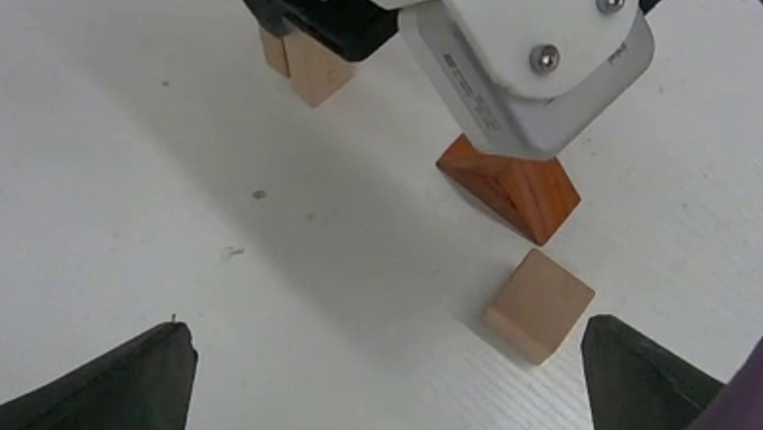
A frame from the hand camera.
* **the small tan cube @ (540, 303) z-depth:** 28.6 cm
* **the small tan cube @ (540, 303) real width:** 2.9 cm
